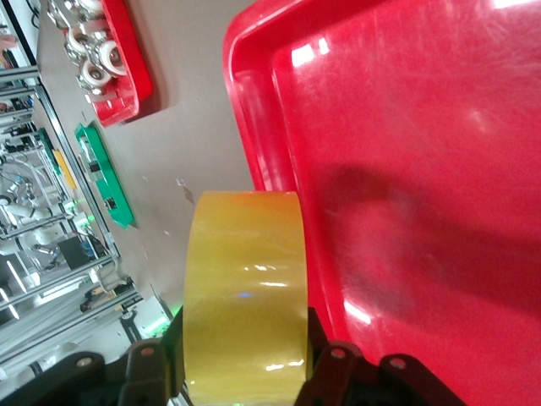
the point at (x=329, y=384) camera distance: 9.4 centimetres
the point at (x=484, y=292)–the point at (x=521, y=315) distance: 1.8 centimetres
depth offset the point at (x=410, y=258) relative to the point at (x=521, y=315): 4.3 centimetres
